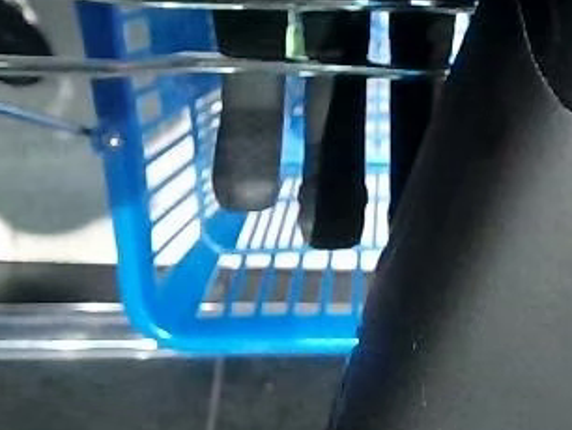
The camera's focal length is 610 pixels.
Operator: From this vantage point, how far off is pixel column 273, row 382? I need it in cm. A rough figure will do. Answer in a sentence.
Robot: The z-distance from the camera to pixel column 273, row 382 is 68 centimetres.
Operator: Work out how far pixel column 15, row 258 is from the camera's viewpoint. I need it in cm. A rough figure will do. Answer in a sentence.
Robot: From the lens, pixel column 15, row 258 is about 75 centimetres away.
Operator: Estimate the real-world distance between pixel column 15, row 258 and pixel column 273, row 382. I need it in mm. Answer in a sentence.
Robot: The vector from pixel column 15, row 258 to pixel column 273, row 382 has a length of 319 millimetres.
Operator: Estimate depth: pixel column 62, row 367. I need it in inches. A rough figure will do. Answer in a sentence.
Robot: Pixel column 62, row 367 has a depth from the camera of 26 inches.
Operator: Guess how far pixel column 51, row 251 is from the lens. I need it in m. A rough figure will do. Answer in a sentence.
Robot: The depth of pixel column 51, row 251 is 0.75 metres.
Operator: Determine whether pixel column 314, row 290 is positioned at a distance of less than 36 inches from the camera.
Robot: yes
